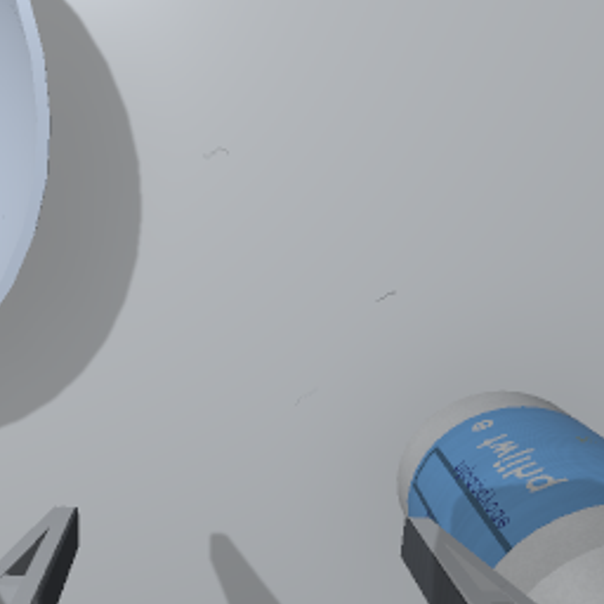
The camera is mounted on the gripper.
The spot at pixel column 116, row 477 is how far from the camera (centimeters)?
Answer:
19.6 cm or so.
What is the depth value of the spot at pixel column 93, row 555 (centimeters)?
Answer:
The camera is 20.0 cm from the spot at pixel column 93, row 555.
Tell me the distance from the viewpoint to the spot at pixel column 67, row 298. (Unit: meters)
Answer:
About 0.186 m from the camera.
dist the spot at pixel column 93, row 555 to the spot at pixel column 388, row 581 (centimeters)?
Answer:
The distance is about 10.2 cm.
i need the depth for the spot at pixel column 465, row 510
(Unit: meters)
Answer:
I'd say 0.152 m.
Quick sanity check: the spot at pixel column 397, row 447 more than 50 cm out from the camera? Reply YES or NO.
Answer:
NO
